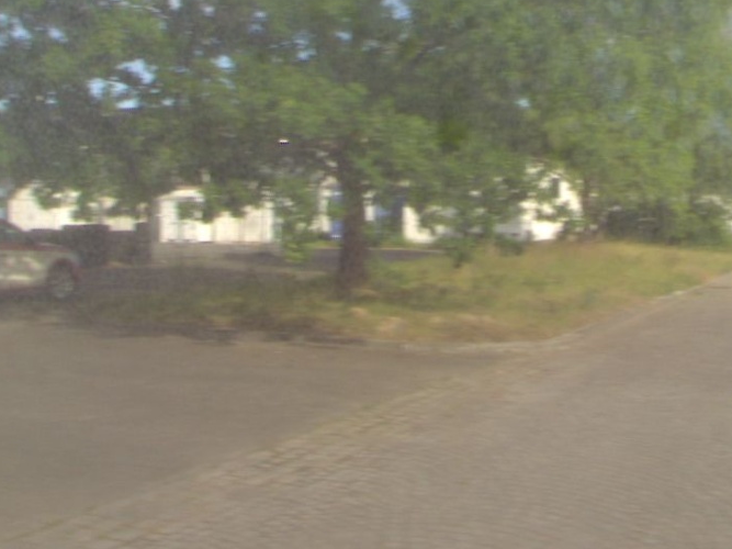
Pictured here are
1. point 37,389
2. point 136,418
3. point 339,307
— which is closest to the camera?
point 136,418

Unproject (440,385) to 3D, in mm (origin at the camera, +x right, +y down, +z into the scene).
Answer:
(710, 1009, 10261)

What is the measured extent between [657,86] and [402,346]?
65.1ft

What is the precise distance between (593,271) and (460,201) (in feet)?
35.8

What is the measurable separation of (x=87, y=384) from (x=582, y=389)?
4512mm

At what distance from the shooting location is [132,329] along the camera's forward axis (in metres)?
14.6

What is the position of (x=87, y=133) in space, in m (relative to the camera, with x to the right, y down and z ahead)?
(-4.47, -2.17, 17.14)

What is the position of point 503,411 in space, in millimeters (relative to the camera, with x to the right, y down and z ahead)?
(1129, 1073, 8923)

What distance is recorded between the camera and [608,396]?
9.60 meters

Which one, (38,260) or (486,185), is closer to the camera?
(486,185)

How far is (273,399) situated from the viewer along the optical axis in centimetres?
911

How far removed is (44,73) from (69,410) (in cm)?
517

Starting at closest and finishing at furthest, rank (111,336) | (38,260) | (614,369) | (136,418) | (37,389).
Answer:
(136,418) < (37,389) < (614,369) < (111,336) < (38,260)

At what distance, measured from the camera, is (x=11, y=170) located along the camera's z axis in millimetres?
13551

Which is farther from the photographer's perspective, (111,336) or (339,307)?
(339,307)

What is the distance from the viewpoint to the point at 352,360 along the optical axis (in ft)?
38.9

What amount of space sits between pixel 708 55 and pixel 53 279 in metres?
19.6

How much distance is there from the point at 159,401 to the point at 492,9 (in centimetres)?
555

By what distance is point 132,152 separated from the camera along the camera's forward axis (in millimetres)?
14504

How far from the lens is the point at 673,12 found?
12816 millimetres

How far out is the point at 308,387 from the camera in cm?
981

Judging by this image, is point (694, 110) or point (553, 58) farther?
point (694, 110)

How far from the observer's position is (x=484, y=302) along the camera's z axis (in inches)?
615
